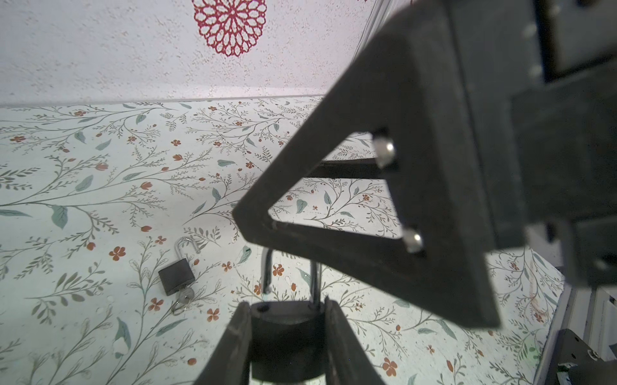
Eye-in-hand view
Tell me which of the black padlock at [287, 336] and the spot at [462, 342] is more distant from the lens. spot at [462, 342]
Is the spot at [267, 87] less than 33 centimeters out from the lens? no
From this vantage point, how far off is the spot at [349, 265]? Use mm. 67
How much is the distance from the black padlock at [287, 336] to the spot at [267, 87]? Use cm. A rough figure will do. 67
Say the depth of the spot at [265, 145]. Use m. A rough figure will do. 0.47
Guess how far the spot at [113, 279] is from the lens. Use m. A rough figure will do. 0.24
